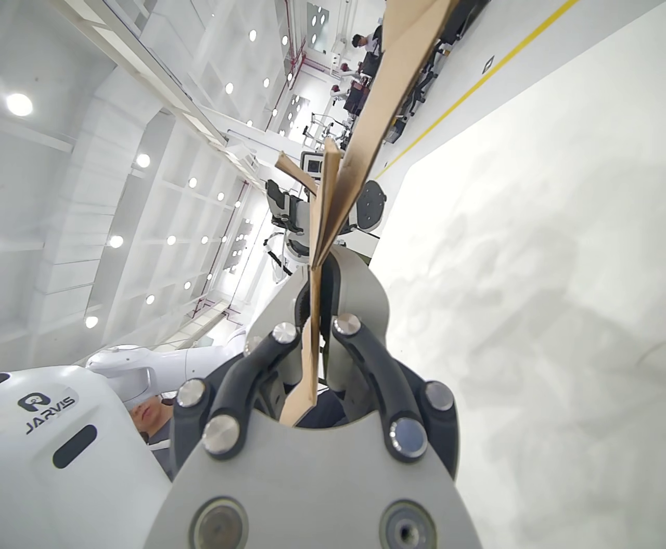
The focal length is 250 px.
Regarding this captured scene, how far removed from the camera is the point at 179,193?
203.99 inches

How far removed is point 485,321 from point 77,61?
5.058m

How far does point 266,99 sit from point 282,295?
7.547 m

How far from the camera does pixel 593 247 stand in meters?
0.179

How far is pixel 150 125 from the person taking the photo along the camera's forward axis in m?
4.354

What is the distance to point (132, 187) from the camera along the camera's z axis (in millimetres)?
4510

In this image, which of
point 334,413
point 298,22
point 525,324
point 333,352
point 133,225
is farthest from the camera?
point 298,22

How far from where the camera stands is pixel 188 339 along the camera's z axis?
5803 millimetres

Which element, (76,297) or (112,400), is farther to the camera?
(76,297)

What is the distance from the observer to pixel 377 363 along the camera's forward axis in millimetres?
72

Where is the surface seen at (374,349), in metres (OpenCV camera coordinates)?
(0.014, 0.027, 0.076)

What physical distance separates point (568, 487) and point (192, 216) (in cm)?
679.5

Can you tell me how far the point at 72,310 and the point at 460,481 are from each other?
5716 millimetres

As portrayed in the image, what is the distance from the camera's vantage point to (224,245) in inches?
275.30

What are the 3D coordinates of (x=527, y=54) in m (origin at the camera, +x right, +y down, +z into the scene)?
(1.269, -1.323, 1.423)

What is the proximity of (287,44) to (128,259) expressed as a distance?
6.249 metres

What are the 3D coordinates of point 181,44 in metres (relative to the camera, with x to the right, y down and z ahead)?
(-2.280, -3.366, 3.554)

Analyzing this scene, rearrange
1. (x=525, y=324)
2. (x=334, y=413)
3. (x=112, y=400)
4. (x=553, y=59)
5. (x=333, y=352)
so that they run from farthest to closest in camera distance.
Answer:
(x=553, y=59), (x=334, y=413), (x=112, y=400), (x=525, y=324), (x=333, y=352)

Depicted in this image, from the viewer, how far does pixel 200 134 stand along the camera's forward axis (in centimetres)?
496.3

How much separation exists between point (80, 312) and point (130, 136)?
313.8 centimetres

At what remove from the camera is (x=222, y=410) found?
0.198ft

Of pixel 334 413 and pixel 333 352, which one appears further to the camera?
pixel 334 413
